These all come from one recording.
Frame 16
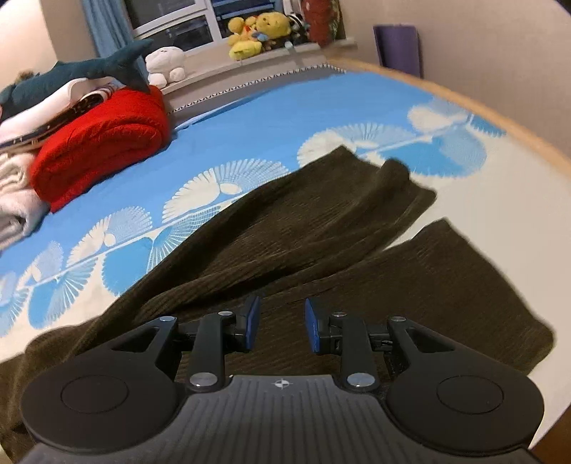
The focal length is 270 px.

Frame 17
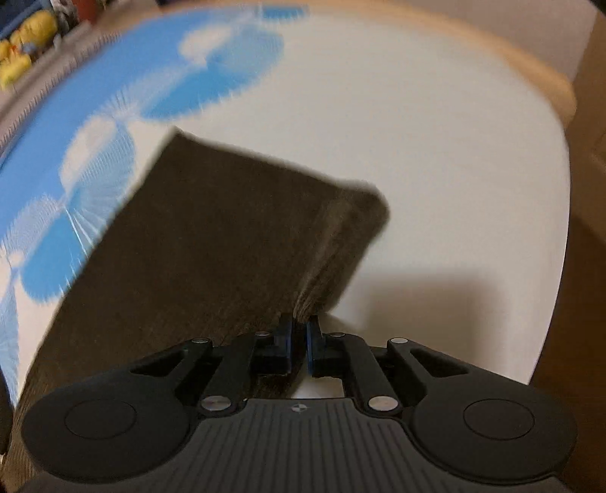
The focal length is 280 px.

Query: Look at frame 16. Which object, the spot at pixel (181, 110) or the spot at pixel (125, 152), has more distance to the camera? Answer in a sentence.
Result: Seen from the camera, of the spot at pixel (181, 110) and the spot at pixel (125, 152) the further one is the spot at pixel (181, 110).
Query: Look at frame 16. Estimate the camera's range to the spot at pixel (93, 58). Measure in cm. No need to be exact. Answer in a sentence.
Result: Looking through the camera, the spot at pixel (93, 58) is about 112 centimetres away.
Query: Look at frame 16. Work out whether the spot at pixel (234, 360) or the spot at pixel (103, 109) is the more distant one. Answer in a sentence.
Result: Comparing how far the spot at pixel (234, 360) and the spot at pixel (103, 109) are from the camera, the farther is the spot at pixel (103, 109).
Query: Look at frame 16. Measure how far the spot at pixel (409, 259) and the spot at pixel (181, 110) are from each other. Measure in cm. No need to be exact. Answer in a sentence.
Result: The segment joining the spot at pixel (409, 259) and the spot at pixel (181, 110) has a length of 127 centimetres.
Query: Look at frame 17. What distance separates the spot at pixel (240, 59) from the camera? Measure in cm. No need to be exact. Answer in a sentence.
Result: The range from the camera to the spot at pixel (240, 59) is 34 centimetres.
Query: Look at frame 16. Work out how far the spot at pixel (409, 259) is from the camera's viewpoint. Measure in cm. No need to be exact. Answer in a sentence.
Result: The scene depth at the spot at pixel (409, 259) is 30 centimetres.
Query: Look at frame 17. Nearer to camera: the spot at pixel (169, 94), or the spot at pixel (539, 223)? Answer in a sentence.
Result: Out of the spot at pixel (169, 94) and the spot at pixel (539, 223), closest to the camera is the spot at pixel (539, 223).
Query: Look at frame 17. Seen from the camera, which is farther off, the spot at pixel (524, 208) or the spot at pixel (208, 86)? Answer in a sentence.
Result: Between the spot at pixel (524, 208) and the spot at pixel (208, 86), the more distant from the lens is the spot at pixel (208, 86).
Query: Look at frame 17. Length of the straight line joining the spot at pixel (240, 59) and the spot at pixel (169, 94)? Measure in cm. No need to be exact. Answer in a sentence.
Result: A string stretched from the spot at pixel (240, 59) to the spot at pixel (169, 94) would measure 12 centimetres.
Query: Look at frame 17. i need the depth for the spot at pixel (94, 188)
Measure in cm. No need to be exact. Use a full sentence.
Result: The distance between the camera and the spot at pixel (94, 188) comes out to 28 centimetres.
